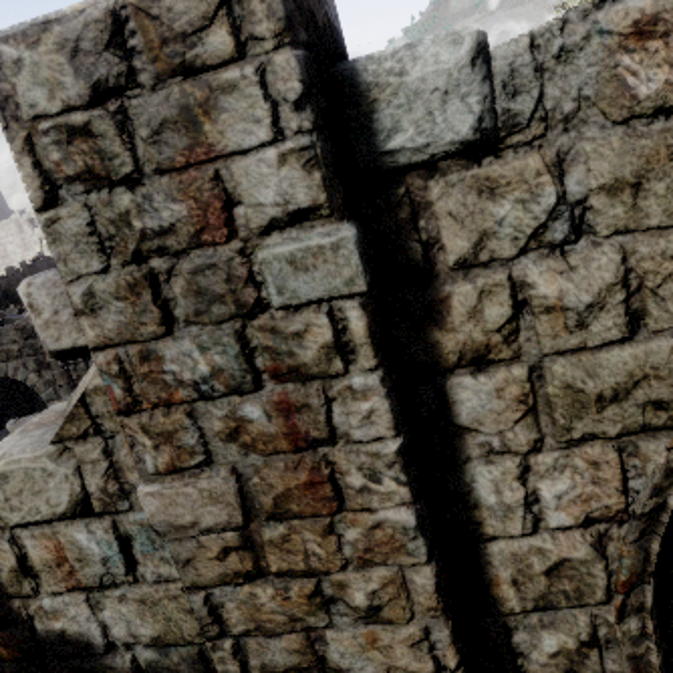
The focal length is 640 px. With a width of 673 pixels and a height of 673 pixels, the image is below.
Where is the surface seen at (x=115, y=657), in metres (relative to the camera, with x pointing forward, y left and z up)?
(4.04, 1.36, -1.98)

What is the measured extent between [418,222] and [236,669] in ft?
8.24

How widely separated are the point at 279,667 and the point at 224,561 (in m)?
0.69

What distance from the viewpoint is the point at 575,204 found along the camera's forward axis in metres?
2.72

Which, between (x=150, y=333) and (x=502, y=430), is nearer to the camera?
(x=150, y=333)

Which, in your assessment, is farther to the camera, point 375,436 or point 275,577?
point 275,577

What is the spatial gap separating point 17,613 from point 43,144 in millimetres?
2958

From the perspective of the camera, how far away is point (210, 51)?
2439 mm

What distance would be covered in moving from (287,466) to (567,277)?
5.00 feet

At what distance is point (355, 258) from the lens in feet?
8.47

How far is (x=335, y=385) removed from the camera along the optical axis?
2.81m

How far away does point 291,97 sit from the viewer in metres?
2.44

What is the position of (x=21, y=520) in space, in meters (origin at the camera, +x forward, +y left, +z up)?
(3.77, 1.82, -1.06)

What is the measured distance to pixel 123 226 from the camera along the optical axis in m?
2.73

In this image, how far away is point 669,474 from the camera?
10.0 feet

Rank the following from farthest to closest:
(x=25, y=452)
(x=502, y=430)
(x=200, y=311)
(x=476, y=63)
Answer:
(x=25, y=452)
(x=502, y=430)
(x=200, y=311)
(x=476, y=63)

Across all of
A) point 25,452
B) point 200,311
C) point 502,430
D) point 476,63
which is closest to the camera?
point 476,63

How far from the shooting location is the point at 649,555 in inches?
128

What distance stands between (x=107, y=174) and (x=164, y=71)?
19.0 inches

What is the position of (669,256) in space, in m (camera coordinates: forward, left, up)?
(2.73, -1.43, 0.34)

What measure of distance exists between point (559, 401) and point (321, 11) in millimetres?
2155

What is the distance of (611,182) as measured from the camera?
267 cm
